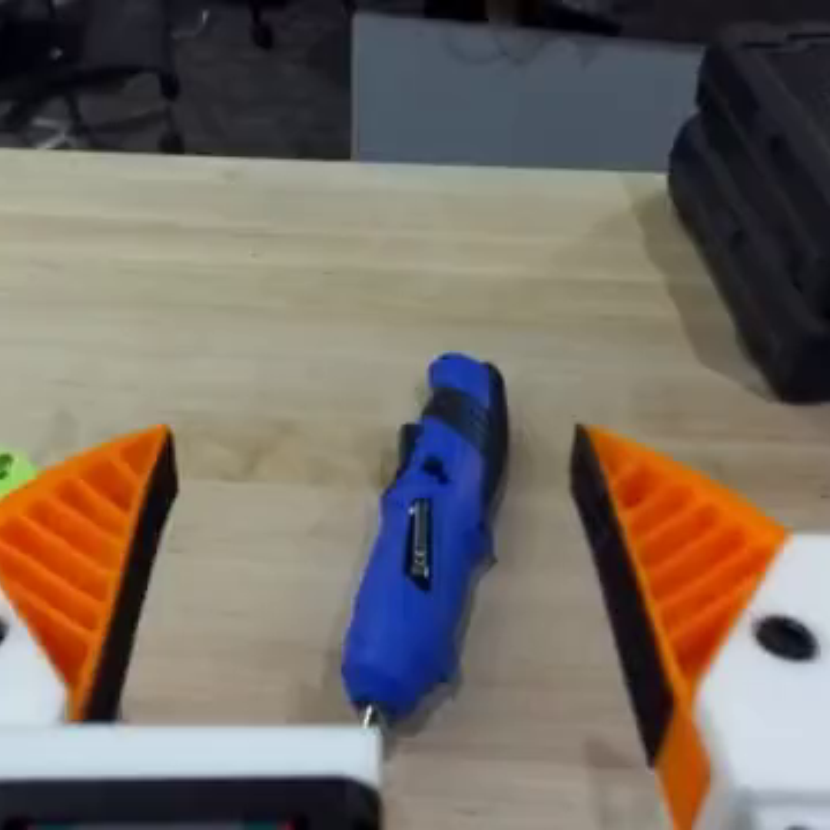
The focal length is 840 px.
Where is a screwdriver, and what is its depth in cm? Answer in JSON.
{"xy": [439, 499], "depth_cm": 40.1}
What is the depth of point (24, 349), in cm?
52.3
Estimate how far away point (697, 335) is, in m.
0.53
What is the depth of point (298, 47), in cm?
270.1
